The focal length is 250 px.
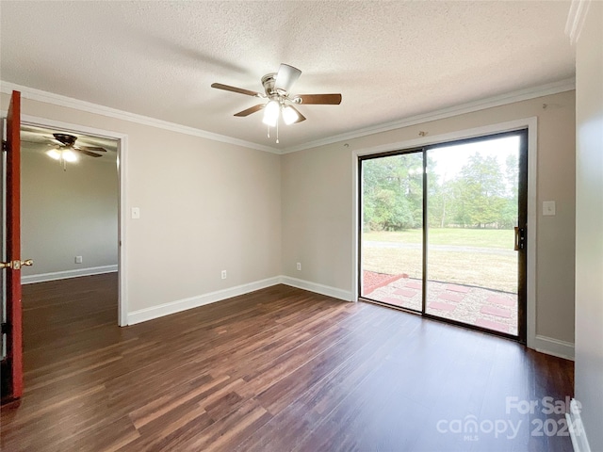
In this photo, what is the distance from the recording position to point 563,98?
2213 mm

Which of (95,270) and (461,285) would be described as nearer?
(461,285)

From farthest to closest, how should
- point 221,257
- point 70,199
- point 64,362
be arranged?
point 70,199 → point 221,257 → point 64,362

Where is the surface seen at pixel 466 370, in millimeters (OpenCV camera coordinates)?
(1354, 1185, 2035)

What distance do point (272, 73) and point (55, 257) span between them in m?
5.65

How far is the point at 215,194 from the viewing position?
3723 millimetres

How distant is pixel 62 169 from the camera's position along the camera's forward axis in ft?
16.2

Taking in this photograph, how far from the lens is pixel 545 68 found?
1992 mm

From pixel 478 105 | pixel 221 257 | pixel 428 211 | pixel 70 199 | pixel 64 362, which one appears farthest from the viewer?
pixel 70 199

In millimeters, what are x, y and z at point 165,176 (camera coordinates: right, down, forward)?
(-1761, -640, 3213)

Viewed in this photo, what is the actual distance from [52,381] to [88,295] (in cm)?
253

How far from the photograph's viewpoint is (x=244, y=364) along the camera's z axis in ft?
7.01

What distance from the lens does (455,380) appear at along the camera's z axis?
1.91 m

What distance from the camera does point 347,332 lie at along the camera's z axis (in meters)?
2.71

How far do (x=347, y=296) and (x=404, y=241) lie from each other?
3.82 ft

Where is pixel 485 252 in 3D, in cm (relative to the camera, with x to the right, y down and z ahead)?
(205, 30, 276)

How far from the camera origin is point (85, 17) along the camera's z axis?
4.78ft

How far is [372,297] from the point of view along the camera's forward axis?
369cm

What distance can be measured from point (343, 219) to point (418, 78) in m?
2.05

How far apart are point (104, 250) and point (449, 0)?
6796mm

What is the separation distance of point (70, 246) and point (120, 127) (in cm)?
371

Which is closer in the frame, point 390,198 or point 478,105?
point 478,105
